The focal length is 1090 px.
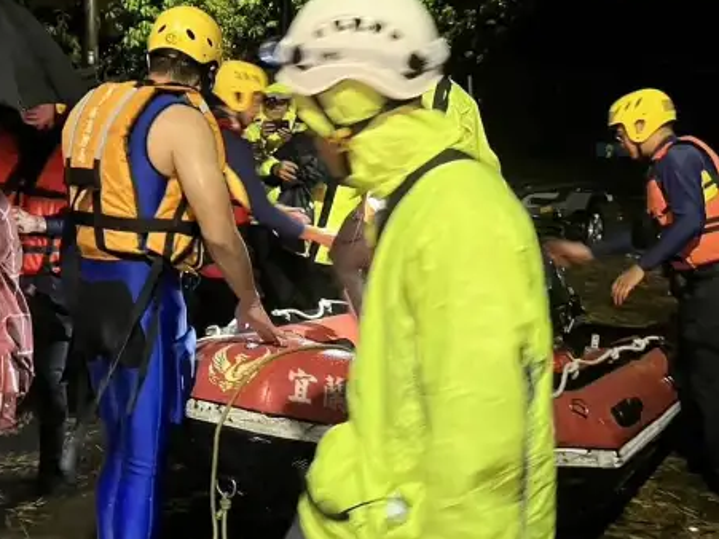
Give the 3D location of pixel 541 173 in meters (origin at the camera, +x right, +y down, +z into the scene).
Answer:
(4.73, -2.54, 29.14)

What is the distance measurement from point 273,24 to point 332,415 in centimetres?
1614

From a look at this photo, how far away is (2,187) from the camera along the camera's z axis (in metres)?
4.63

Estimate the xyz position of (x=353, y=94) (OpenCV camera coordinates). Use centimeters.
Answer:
(-1, -37, 229)

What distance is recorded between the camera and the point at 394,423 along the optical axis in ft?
7.34

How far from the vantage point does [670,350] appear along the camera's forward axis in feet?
20.9

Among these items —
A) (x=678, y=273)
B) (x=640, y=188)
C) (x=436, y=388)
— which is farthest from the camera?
(x=640, y=188)

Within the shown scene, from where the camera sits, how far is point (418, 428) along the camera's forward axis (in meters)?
2.20

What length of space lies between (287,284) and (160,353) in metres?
3.14

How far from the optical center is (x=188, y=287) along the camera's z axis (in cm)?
417

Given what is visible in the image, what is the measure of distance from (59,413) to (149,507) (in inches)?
71.5

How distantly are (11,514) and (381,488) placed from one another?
11.5 feet

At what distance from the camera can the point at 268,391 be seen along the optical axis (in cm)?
477

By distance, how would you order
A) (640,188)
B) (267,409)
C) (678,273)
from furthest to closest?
(640,188) → (678,273) → (267,409)

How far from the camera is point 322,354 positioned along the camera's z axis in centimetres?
483

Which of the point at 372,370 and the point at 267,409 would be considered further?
the point at 267,409

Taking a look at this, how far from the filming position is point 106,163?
370 cm

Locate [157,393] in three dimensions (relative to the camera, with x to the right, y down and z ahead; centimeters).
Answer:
(-71, 43, 381)

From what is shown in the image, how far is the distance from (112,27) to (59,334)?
52.7 feet

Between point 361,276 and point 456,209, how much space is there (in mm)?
2939

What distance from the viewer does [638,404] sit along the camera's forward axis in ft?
17.9

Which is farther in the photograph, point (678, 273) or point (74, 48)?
point (74, 48)

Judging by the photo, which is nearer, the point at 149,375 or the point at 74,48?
the point at 149,375
